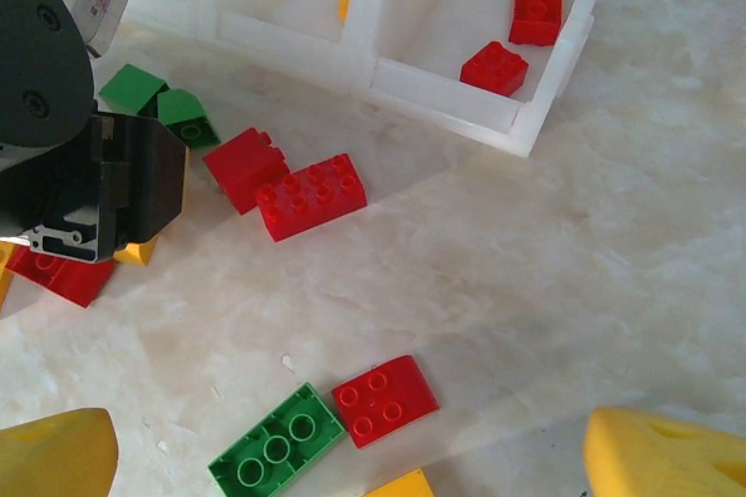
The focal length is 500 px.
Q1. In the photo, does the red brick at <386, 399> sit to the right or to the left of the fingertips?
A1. Right.

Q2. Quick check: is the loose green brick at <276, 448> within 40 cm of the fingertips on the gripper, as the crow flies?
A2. Yes.

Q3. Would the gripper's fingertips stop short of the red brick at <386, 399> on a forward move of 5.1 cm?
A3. Yes.

